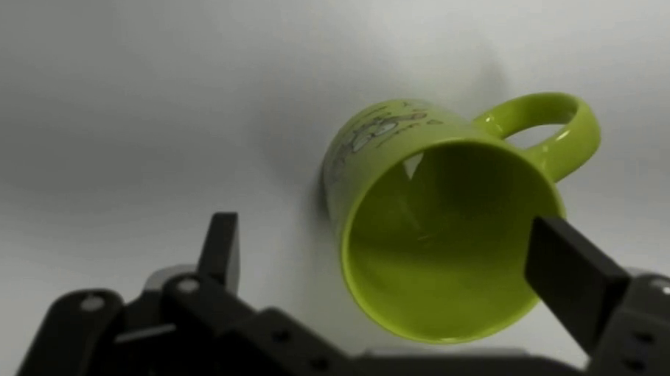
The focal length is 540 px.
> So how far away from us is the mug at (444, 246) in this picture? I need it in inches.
around 11.1 in
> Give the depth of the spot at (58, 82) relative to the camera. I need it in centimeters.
around 26.2 cm
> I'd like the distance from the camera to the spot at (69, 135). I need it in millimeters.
around 271 mm
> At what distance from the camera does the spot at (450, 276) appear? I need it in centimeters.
around 26.3 cm
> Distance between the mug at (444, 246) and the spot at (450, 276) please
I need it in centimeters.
around 2.3 cm
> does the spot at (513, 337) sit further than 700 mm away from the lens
no
